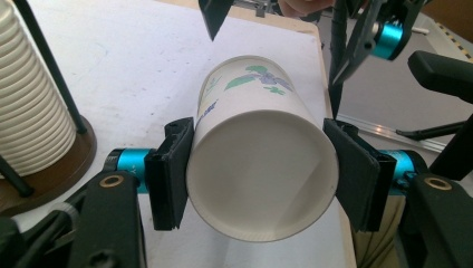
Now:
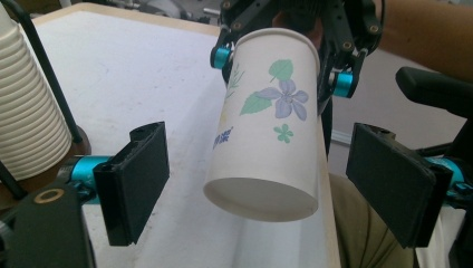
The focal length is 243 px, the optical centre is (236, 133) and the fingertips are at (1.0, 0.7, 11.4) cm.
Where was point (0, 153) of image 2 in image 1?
[1, 149]
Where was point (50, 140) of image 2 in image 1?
[55, 132]
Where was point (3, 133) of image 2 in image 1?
[4, 129]
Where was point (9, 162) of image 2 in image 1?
[11, 158]
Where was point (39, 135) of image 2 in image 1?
[43, 128]
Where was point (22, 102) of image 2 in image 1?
[24, 93]
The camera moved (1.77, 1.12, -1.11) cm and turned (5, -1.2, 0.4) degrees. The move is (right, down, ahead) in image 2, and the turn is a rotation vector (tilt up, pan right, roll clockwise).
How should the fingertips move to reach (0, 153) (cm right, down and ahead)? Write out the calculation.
In image 1: (1, 149)
Lens distortion: small
Corrected for the turn = (1, 149) rotated by (-5, 1.2, -0.4) degrees = (9, 172)
Disparity in y = 172 - 153 = 19 px
Pixels from centre = 172 - 133 = 39 px
Depth = (focal length · move down - pixels from centre · move ahead) / disparity = (243 · 1.12 - 39 · (-1.11)) / 19 = (272.16 - (-43.29)) / 19 = 315.45 / 19 = 16.6 cm
Right of the camera ≈ -16.3 cm
Down from the camera ≈ 1.3 cm
Offset = (right, down, depth) - fingertips = (-16.3, 1.3, 16.6) - (1.0, 0.7, 11.4) = (-17.3, 0.6, 5.2) cm
Between the fingers? no
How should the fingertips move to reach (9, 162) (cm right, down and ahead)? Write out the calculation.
In image 1: (11, 158)
Lens distortion: small
Corrected for the turn = (11, 158) rotated by (-5, 1.2, -0.4) degrees = (18, 181)
Disparity in y = 181 - 162 = 19 px
Pixels from centre = 181 - 133 = 48 px
Depth = (focal length · move down - pixels from centre · move ahead) / disparity = (243 · 1.12 - 48 · (-1.11)) / 19 = (272.16 - (-53.28)) / 19 = 325.44 / 19 = 17.1 cm
Right of the camera ≈ -16.2 cm
Down from the camera ≈ 2.0 cm
Offset = (right, down, depth) - fingertips = (-16.2, 2.0, 17.1) - (1.0, 0.7, 11.4) = (-17.2, 1.3, 5.7) cm
Between the fingers? no
